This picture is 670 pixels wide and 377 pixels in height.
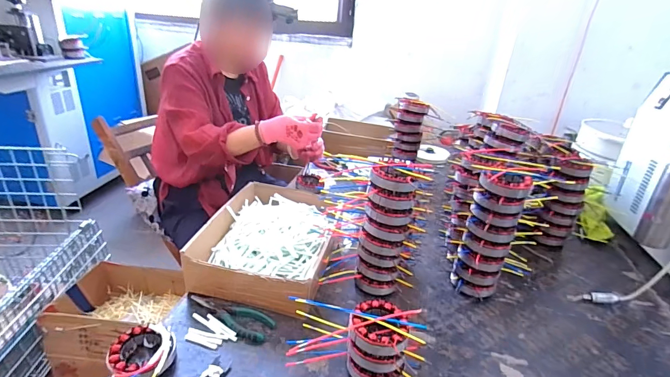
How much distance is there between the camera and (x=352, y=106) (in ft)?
6.960

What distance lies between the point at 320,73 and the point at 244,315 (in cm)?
169.5

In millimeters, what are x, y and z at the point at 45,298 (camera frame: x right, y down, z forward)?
(-798, 304, 1000)

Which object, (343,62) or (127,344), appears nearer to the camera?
(127,344)

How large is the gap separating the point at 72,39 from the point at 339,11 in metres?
1.254

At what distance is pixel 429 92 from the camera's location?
78.69 inches

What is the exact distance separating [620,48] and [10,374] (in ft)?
7.407

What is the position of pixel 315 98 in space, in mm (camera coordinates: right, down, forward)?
(-96, -437, 1794)

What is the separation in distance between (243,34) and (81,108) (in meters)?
1.199

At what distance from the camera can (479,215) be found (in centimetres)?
68.7

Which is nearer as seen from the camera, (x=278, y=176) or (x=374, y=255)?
(x=374, y=255)

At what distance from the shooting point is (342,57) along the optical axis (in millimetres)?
2037

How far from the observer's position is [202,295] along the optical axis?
26.00 inches

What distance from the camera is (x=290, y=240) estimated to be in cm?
76.3

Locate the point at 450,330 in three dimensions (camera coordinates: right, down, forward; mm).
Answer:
(207, 256, 658)

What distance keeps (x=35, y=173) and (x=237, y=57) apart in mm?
729

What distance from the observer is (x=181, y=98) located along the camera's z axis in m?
0.960

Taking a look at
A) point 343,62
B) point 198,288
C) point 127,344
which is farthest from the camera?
point 343,62

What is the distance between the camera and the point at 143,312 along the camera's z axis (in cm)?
103.6

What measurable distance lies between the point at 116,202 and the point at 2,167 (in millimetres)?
962

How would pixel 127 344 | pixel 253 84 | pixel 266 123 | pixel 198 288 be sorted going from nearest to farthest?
pixel 127 344 → pixel 198 288 → pixel 266 123 → pixel 253 84

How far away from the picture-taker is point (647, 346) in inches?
25.66
